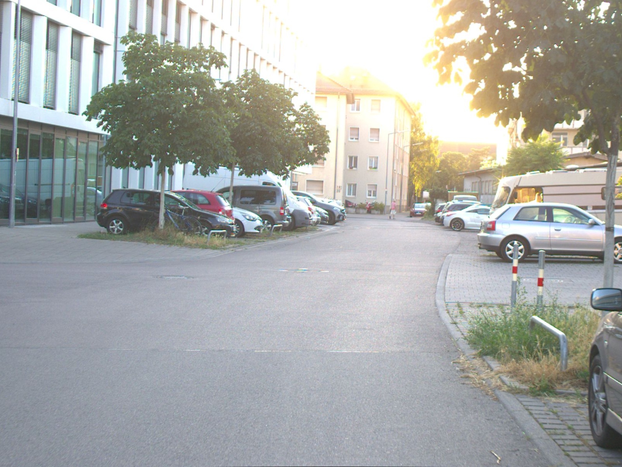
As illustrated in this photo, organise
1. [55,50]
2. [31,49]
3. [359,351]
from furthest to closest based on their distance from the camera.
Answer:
1. [55,50]
2. [31,49]
3. [359,351]

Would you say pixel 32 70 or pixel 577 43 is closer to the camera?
pixel 577 43

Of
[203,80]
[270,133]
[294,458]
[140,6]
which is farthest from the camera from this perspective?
[140,6]

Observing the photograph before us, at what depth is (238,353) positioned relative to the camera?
13599 millimetres

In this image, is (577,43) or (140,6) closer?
(577,43)

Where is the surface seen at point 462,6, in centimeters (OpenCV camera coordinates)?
(132, -196, 1159)

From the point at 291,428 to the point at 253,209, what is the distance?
119 feet

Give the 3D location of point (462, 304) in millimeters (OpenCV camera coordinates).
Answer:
(2280, 1068, 20021)

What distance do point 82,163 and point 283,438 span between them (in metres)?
48.4

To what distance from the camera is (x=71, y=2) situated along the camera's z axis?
45433 millimetres

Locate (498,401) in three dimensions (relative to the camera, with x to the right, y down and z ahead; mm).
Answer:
(1513, 1344, 10770)

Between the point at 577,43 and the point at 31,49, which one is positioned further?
the point at 31,49

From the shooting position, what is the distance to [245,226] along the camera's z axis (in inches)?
1590

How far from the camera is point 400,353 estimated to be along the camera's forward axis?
13868mm

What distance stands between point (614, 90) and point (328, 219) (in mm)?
49241

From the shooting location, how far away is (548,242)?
1246 inches

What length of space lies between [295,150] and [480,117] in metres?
36.7

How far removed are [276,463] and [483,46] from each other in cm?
480

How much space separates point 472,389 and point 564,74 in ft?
9.22

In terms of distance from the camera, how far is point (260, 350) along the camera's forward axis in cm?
1406

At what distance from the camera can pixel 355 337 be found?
15389 mm

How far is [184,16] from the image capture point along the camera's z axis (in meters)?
61.0

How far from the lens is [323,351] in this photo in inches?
555
